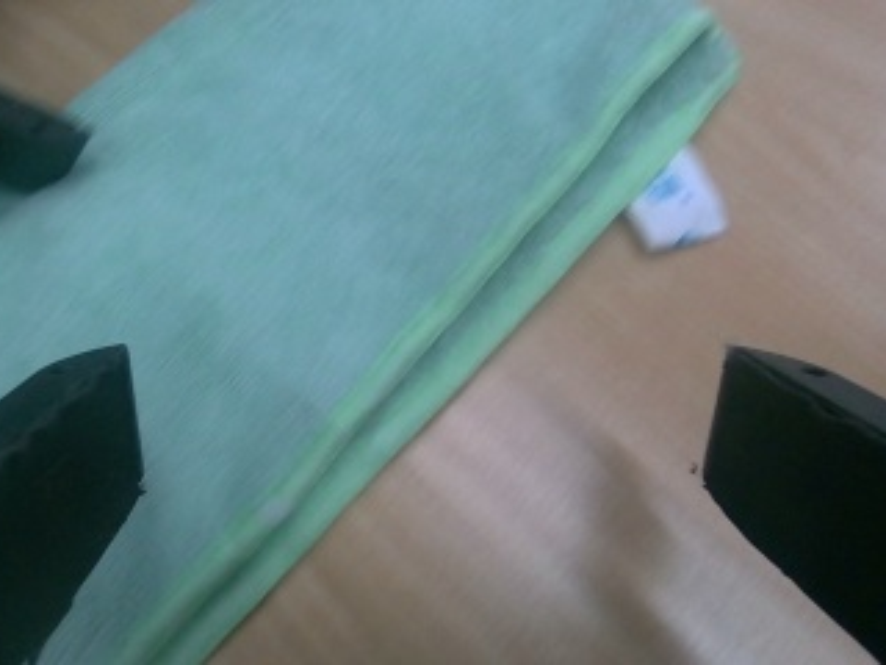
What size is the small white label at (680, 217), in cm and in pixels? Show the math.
True size ≈ 1.9 cm
Edges: (656, 176), (696, 243)
Size in pixels = √((696 - 656)² + (243 - 176)²) = 78 px
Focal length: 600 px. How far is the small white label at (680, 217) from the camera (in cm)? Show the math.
Depth = focal length · true size / size in pixels = 600 · 1.9 / 78 = 14.6 cm
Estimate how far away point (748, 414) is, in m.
0.078
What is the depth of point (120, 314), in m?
0.135
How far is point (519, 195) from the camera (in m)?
0.140
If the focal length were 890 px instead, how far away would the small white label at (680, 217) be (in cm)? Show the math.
Depth = focal length · true size / size in pixels = 890 · 1.9 / 78 = 21.7 cm
